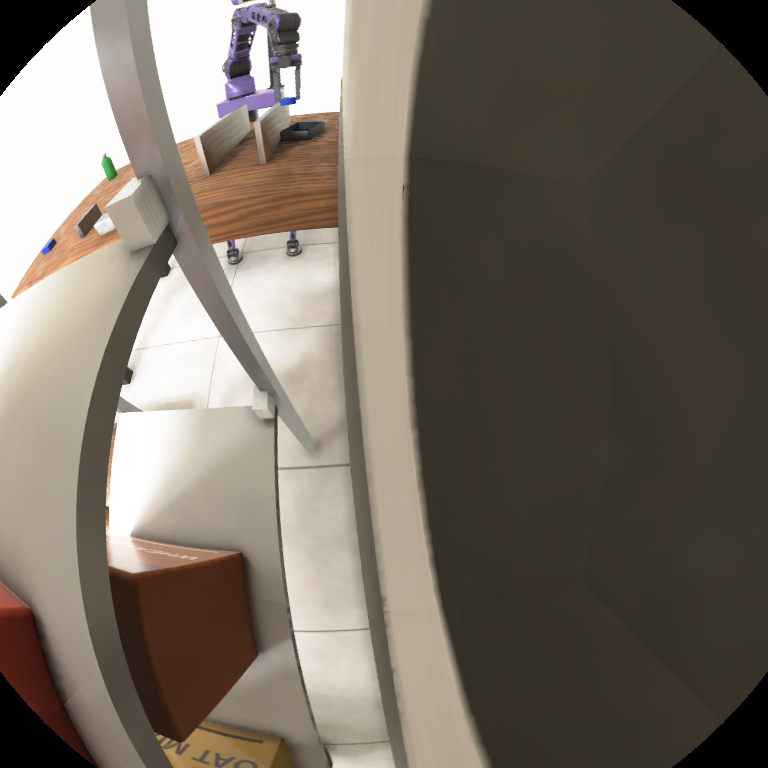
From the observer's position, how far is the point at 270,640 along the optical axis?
350 millimetres

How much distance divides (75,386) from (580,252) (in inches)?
12.13

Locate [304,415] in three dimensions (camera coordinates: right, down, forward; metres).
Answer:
(-0.296, 0.117, 1.043)

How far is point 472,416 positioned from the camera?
11.56 inches

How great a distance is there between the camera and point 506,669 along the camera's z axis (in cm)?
17.4

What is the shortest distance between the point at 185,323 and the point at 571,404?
5.078ft

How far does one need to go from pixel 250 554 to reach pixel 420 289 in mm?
555

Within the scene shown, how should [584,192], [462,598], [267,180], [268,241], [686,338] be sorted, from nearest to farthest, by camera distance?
[686,338] < [584,192] < [462,598] < [267,180] < [268,241]

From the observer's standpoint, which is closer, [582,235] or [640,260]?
[640,260]

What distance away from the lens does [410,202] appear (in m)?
0.451

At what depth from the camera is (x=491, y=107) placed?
151mm

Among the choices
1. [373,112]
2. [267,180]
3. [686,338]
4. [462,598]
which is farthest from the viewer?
[267,180]

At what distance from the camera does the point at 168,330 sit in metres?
1.163

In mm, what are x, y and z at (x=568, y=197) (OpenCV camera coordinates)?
(104, -105, 115)

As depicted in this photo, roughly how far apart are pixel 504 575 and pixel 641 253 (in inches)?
10.69

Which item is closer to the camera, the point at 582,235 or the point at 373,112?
the point at 373,112

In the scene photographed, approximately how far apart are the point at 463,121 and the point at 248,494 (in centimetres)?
64.0

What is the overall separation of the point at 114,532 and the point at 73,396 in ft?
1.945

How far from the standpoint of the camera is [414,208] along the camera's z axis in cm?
43.1

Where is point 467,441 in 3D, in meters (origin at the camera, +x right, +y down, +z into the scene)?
(0.093, 0.064, 0.310)

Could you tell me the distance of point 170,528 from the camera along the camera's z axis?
1.367 ft

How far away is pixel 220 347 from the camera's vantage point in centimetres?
114.1
